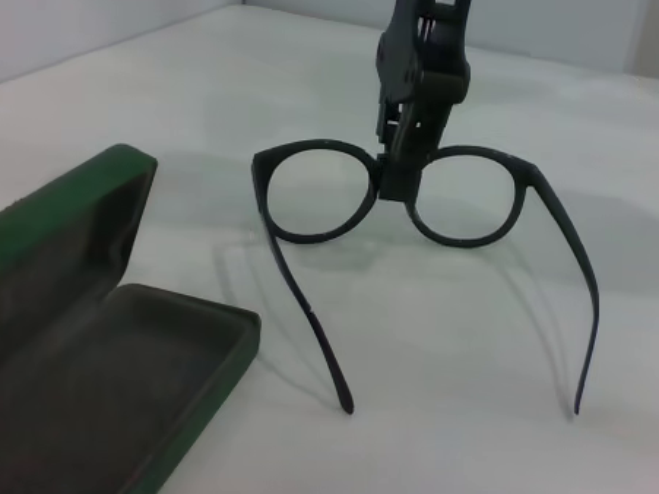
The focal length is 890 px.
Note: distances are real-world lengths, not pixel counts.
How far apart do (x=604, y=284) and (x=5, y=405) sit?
0.941ft

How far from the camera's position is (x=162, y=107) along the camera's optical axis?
61.3 cm

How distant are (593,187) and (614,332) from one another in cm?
17.7

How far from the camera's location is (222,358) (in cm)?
33.9

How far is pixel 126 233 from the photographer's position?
1.181 feet

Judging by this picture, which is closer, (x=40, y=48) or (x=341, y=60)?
(x=40, y=48)

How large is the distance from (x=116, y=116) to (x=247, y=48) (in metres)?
0.212

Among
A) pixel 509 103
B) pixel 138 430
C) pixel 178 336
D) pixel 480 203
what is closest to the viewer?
pixel 138 430

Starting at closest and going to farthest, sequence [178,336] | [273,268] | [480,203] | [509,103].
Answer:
[178,336] → [273,268] → [480,203] → [509,103]

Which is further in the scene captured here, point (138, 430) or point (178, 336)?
point (178, 336)

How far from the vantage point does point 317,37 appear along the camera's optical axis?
83.4 centimetres

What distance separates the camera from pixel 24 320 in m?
0.313

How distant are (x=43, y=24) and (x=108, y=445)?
428 mm

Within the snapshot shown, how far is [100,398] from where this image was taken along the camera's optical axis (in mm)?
315

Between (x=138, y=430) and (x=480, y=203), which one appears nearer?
(x=138, y=430)

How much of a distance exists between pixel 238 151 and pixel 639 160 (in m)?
0.276

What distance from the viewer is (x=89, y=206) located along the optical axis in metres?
0.304

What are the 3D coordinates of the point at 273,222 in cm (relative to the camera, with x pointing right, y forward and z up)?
(-3.0, 47.3, 1.3)

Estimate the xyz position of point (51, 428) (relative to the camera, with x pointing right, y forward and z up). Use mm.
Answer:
(-92, 299, -60)

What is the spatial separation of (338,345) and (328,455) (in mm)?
70

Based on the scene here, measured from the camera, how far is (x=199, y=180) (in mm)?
513

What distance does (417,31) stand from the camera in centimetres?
38.7

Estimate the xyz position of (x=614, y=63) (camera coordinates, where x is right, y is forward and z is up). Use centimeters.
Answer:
(26.2, 81.8, 16.9)
